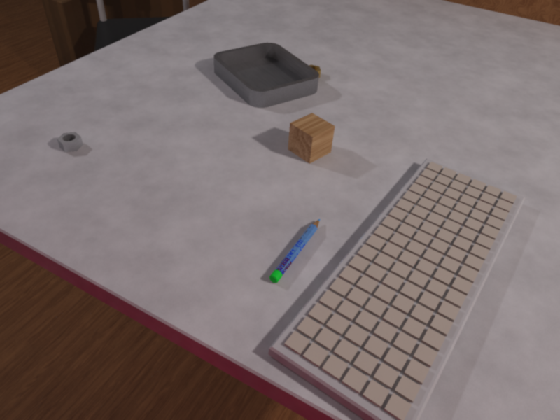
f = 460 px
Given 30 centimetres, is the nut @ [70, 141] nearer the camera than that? Nope
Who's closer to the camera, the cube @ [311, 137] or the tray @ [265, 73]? I'd say the cube.
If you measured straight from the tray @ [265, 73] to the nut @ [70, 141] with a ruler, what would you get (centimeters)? Straight line: 34.9 centimetres.
